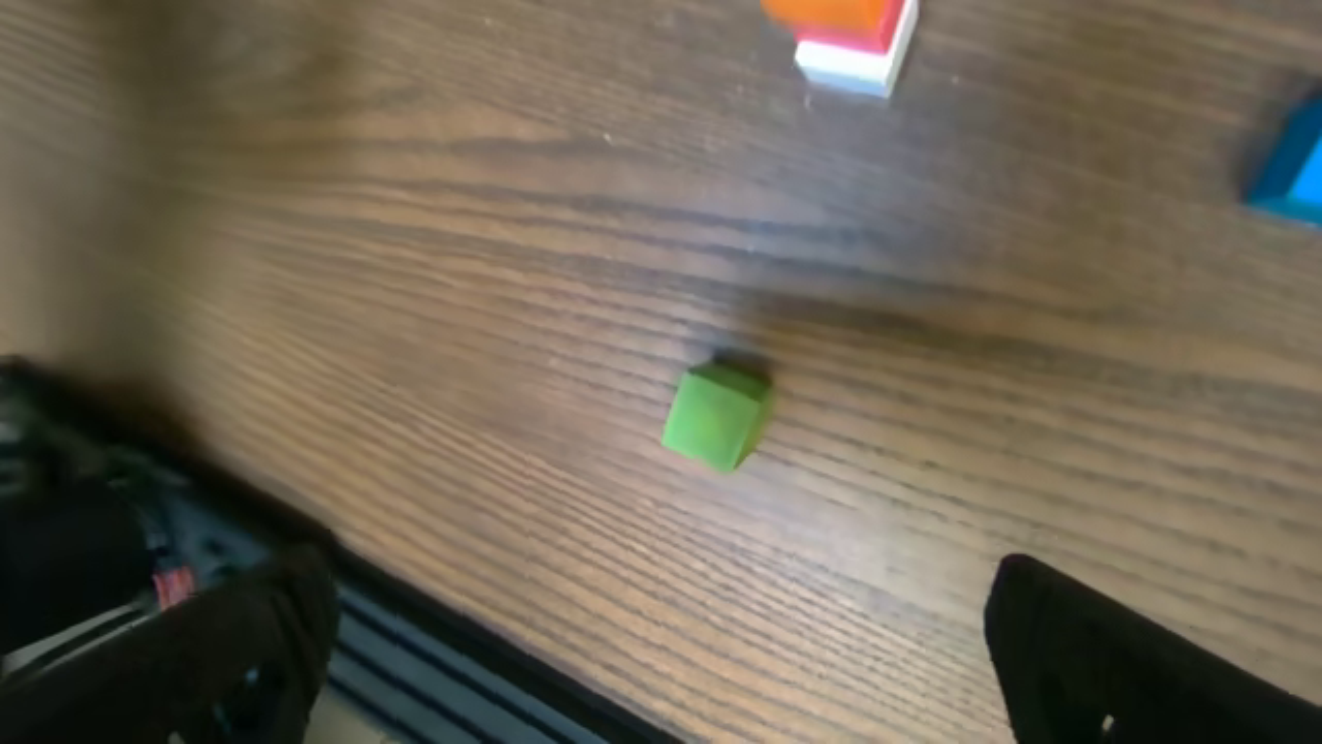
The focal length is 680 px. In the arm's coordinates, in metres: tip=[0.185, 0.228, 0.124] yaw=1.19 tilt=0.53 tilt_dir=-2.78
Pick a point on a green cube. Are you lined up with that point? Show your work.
Green cube: at (719, 416)
Going straight down, the gripper lands at: (815, 430)
Error right in the image ≈ -0.025 m
Error up in the image ≈ 0.007 m
Image right, in the arm's axes = (cos(yaw), sin(yaw)) = (cos(1.19), sin(1.19)) = (0.372, 0.928)
Image up, in the arm's axes = (-sin(yaw), cos(yaw)) = (-0.928, 0.372)
Move = error right · image right + error up · image up = -0.025 · (0.372, 0.928) + 0.007 · (-0.928, 0.372) = (-0.016, -0.021) m
New position = tip + move = (0.185, 0.228) + (-0.016, -0.021) = (0.169, 0.207) m
Distance to move = √((-0.016)² + (-0.021)²) = 0.026 m
Lined up (within 0.02 m)? 0.026 ≥ 0.02, so no
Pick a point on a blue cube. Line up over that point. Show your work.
Blue cube: at (1289, 153)
Going straight down, the gripper lands at: (815, 430)
Error right in the image ≈ 0.112 m
Error up in the image ≈ 0.081 m
Image right, in the arm's axes = (cos(yaw), sin(yaw)) = (cos(1.19), sin(1.19)) = (0.372, 0.928)
Image up, in the arm's axes = (-sin(yaw), cos(yaw)) = (-0.928, 0.372)
Move = error right · image right + error up · image up = 0.112 · (0.372, 0.928) + 0.081 · (-0.928, 0.372) = (-0.034, 0.134) m
New position = tip + move = (0.185, 0.228) + (-0.034, 0.134) = (0.151, 0.362) m
Distance to move = √((-0.034)² + 0.134²) = 0.138 m
Lined up before moving (within 0.02 m)? 0.138 ≥ 0.02, so no
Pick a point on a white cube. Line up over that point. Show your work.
White cube: at (852, 67)
Going straight down, the gripper lands at: (815, 430)
Error right in the image ≈ 0.009 m
Error up in the image ≈ 0.108 m
Image right, in the arm's axes = (cos(yaw), sin(yaw)) = (cos(1.19), sin(1.19)) = (0.372, 0.928)
Image up, in the arm's axes = (-sin(yaw), cos(yaw)) = (-0.928, 0.372)
Move = error right · image right + error up · image up = 0.009 · (0.372, 0.928) + 0.108 · (-0.928, 0.372) = (-0.097, 0.049) m
New position = tip + move = (0.185, 0.228) + (-0.097, 0.049) = (0.088, 0.277) m
Distance to move = √((-0.097)² + 0.049²) = 0.109 m
Lined up before moving (within 0.02 m)? 0.109 ≥ 0.02, so no
